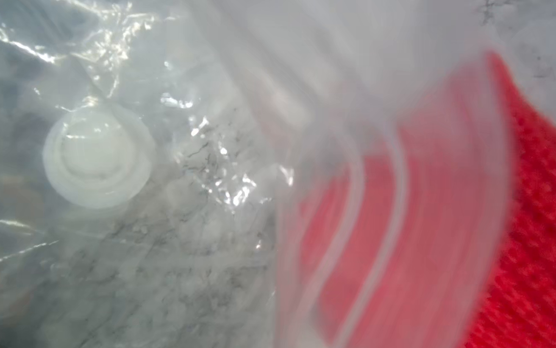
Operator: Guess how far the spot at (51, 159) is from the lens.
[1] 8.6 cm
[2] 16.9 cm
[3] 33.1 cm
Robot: 2
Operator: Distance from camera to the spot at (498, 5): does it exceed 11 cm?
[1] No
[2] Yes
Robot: 2
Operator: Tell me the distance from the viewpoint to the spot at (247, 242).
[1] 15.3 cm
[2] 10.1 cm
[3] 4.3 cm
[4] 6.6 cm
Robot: 1
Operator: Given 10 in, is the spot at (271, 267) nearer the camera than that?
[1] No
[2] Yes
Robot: 2
